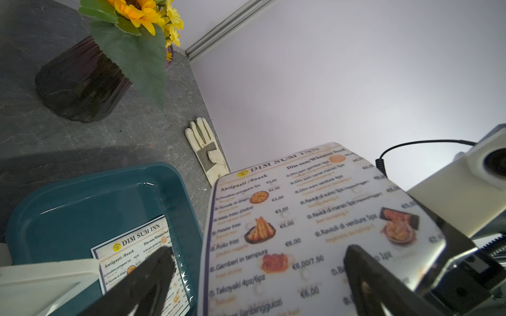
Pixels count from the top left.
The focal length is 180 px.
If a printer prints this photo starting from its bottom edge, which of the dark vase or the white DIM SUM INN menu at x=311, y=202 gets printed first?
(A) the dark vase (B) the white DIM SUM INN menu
B
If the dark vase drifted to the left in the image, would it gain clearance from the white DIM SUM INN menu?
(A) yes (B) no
A
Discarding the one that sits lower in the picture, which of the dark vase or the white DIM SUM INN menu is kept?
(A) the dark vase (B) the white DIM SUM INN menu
A
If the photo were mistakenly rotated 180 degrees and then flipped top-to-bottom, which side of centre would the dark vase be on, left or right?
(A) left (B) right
B
